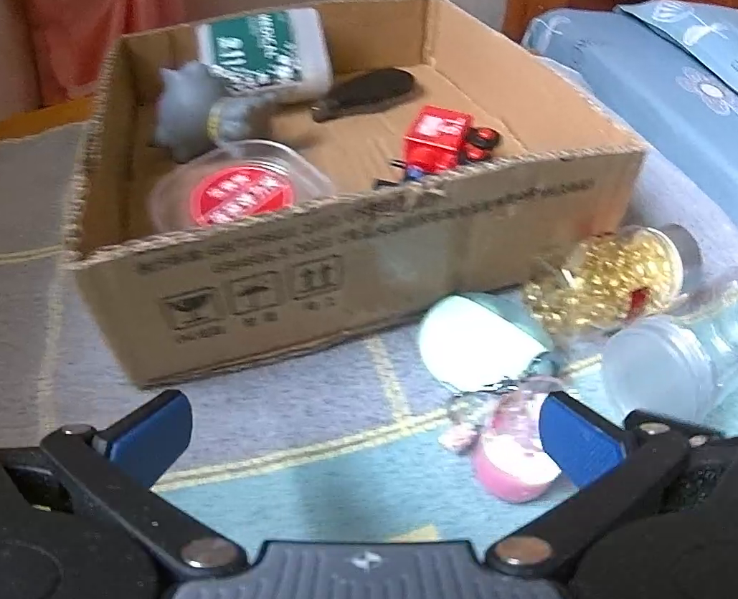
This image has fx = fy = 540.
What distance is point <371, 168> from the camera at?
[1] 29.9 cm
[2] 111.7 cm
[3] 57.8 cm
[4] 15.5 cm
1
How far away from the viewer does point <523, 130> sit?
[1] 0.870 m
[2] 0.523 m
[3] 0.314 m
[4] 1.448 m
3
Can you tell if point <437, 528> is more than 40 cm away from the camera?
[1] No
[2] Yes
1
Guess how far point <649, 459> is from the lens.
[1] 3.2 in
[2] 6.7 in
1
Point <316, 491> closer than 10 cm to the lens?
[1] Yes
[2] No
2
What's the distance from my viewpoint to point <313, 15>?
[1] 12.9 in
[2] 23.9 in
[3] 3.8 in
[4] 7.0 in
1
